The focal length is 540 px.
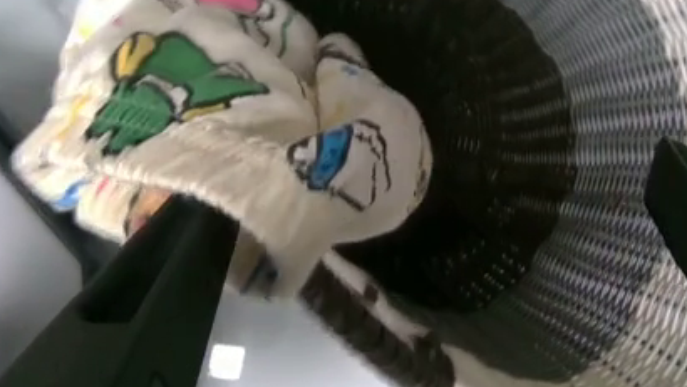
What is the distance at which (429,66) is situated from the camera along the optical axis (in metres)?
0.588

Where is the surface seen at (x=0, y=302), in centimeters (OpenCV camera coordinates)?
(-24.6, 7.8, 42.5)

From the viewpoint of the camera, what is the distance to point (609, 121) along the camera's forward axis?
50.1cm

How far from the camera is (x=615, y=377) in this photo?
15.13 inches

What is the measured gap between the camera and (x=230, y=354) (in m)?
0.675

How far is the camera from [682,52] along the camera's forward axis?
39.2 cm

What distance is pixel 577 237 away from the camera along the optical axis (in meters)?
0.524

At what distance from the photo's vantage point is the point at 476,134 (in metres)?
0.601

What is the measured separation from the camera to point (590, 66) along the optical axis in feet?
1.648

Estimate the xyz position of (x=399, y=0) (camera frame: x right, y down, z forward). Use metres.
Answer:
(0.058, -0.201, 0.557)

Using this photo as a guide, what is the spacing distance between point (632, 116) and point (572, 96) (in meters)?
0.094

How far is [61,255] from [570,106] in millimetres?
488

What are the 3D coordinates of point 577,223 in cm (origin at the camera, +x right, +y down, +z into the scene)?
(23.8, 3.1, 53.3)

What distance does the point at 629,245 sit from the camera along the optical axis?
1.477 feet

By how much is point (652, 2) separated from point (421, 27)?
241 millimetres

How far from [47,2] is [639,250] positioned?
67.4cm

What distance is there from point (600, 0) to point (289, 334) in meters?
0.505

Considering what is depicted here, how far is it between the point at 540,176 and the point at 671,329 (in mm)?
238
